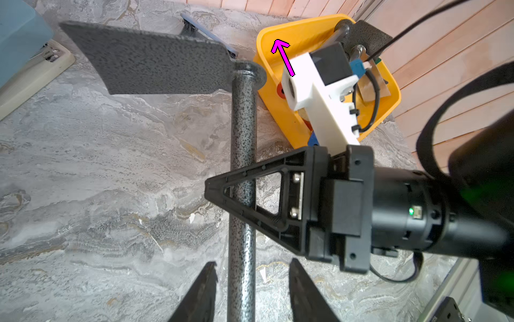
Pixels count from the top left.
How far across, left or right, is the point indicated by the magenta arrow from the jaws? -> 4.8 centimetres right.
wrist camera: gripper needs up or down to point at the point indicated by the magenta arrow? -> Up.
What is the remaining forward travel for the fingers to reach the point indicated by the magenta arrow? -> 34.5 centimetres.
